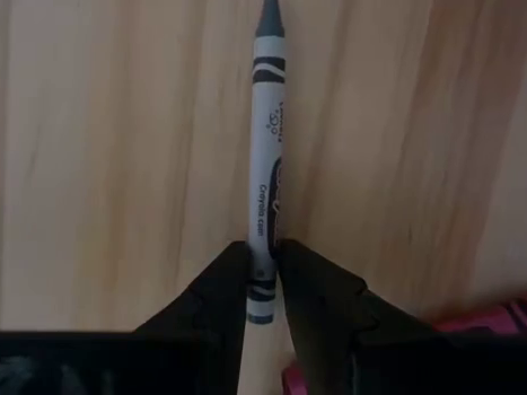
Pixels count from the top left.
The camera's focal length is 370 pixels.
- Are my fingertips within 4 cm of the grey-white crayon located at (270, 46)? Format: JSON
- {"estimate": false}
